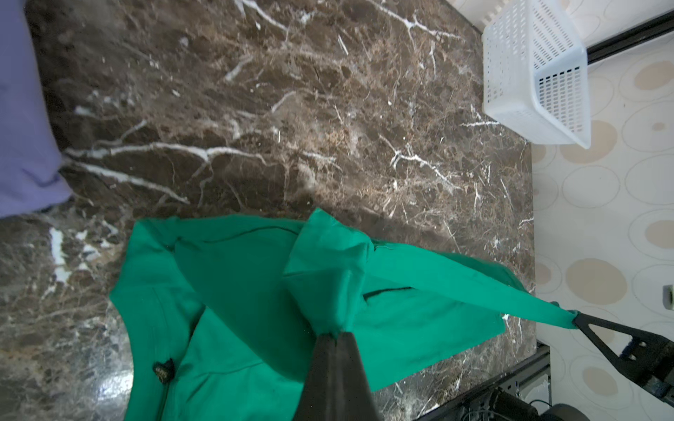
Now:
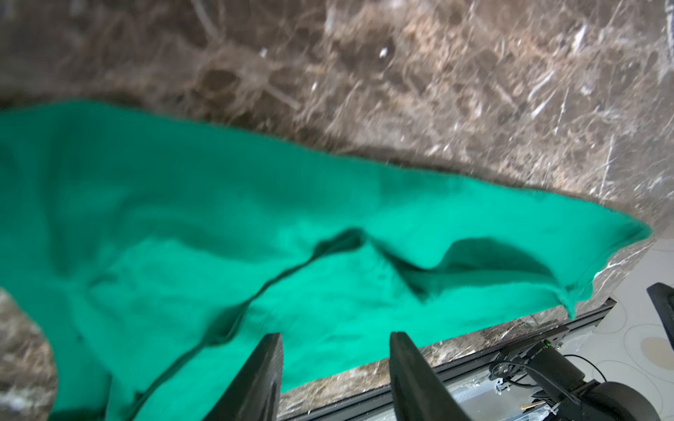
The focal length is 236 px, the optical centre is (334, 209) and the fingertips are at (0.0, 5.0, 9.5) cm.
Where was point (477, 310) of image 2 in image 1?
[415, 349]
